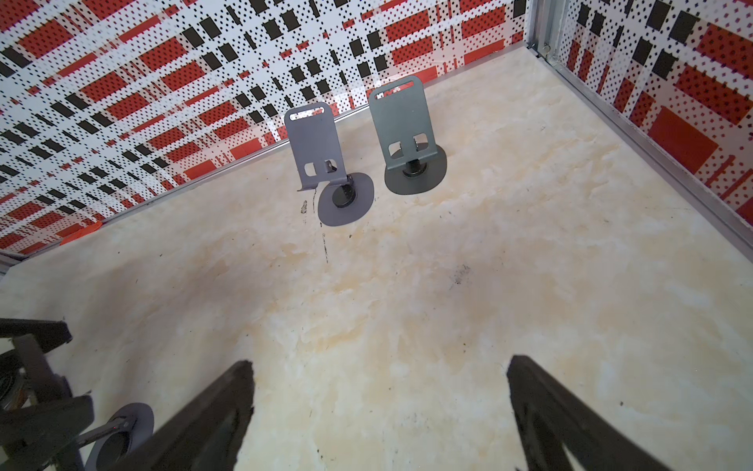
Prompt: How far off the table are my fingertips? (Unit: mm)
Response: The drop is 151 millimetres.

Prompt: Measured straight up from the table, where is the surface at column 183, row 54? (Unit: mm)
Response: It's 155 millimetres up.

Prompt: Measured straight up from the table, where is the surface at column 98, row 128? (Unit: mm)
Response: It's 125 millimetres up.

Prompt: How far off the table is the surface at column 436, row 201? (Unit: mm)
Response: Its height is 0 millimetres.

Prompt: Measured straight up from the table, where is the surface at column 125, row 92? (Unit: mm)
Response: It's 148 millimetres up.

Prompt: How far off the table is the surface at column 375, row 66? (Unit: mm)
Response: Its height is 29 millimetres.

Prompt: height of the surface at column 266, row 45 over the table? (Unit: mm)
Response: Its height is 119 millimetres.

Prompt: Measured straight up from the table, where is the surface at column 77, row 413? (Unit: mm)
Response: It's 144 millimetres up.

